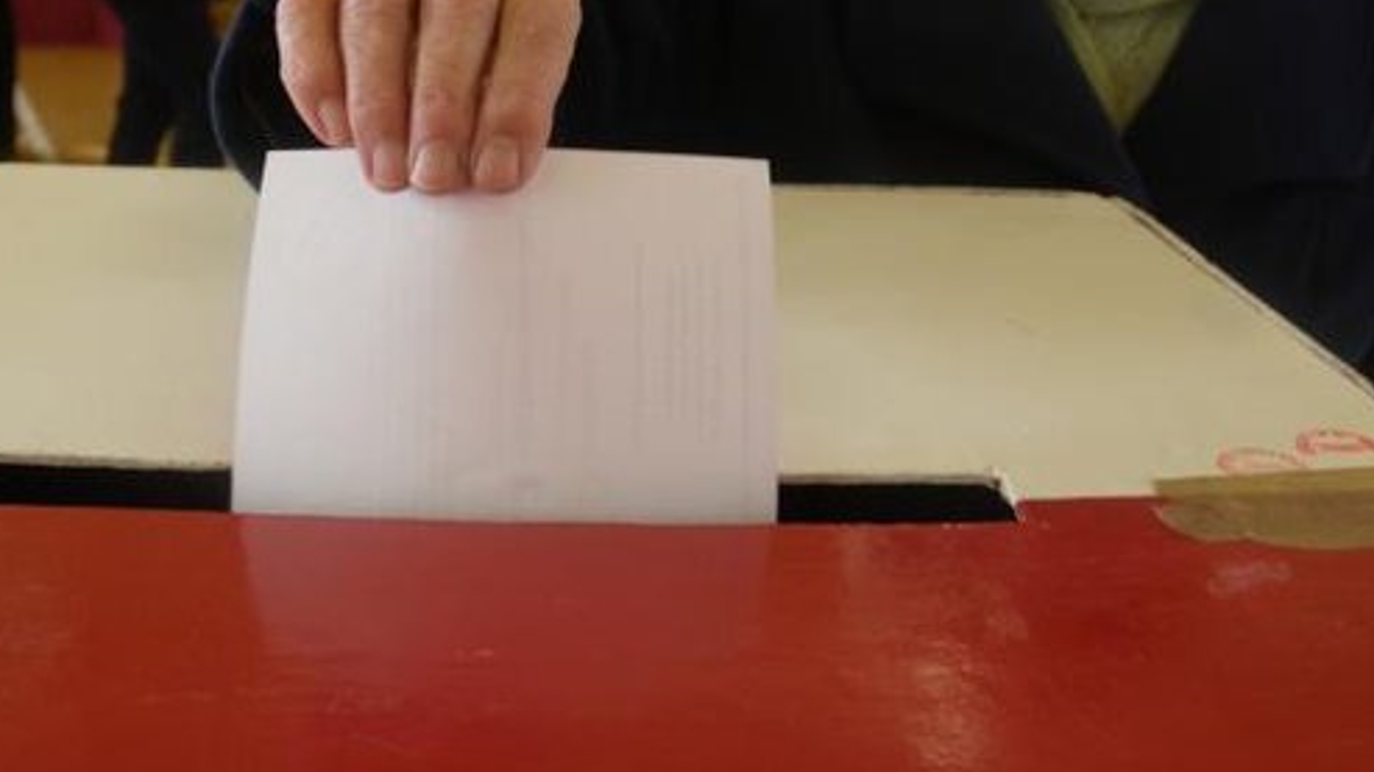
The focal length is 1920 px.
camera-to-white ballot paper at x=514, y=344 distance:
52.5 centimeters
